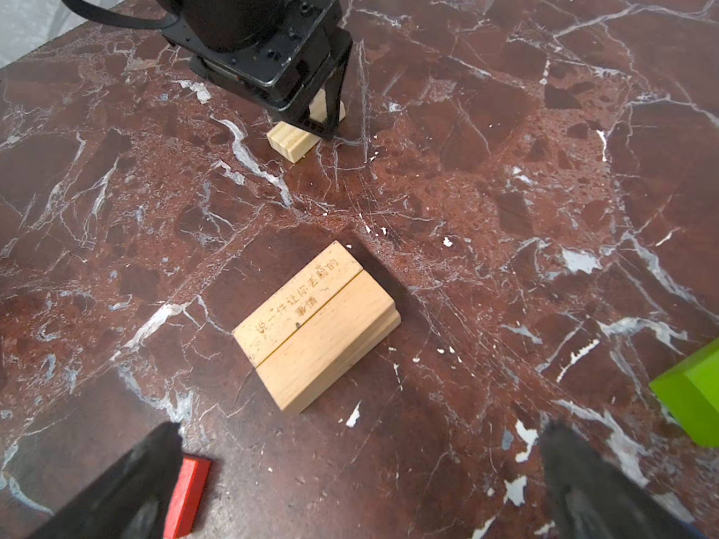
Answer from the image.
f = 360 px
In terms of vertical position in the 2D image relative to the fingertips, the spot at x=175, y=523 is further down.
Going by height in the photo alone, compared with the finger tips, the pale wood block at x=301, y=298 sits higher.
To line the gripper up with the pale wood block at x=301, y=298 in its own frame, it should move 0.029 meters left and 0.033 meters down.
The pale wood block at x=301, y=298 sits 0.111 meters from the gripper's fingertips.
